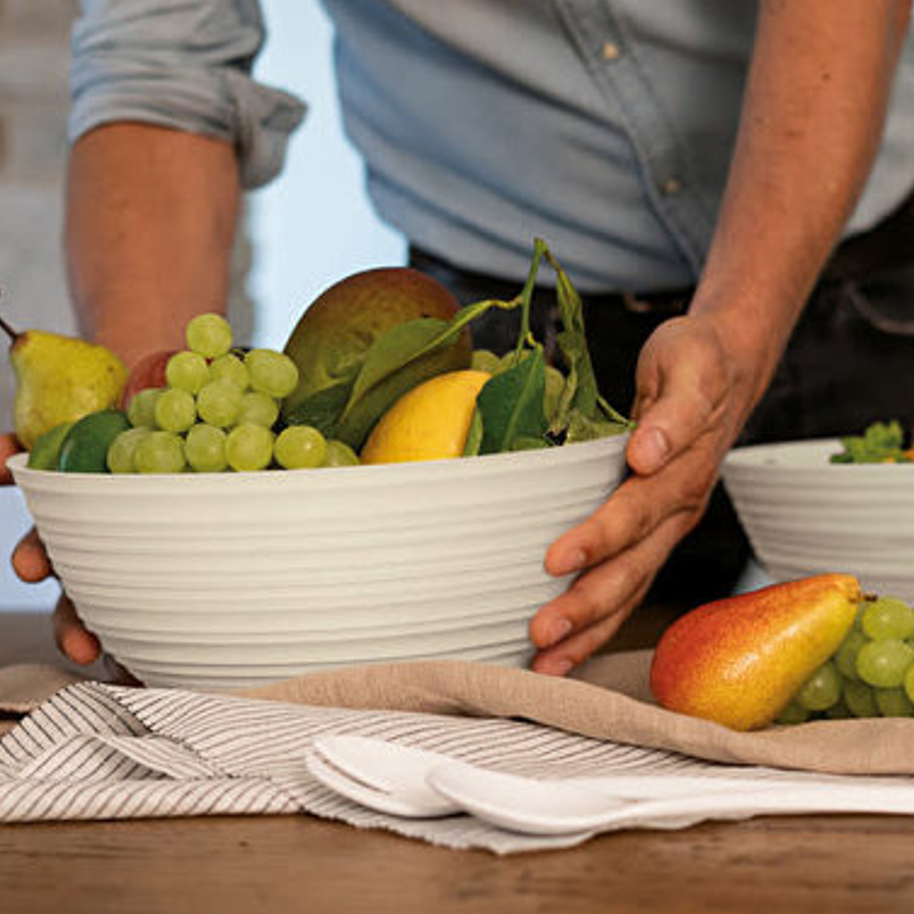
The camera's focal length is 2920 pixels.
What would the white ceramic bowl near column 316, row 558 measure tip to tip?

about 24 centimetres

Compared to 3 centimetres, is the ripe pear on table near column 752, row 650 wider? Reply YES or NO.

YES

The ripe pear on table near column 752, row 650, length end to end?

about 9 centimetres

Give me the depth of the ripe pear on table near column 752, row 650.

about 120 centimetres

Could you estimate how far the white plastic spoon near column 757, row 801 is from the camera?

about 108 centimetres

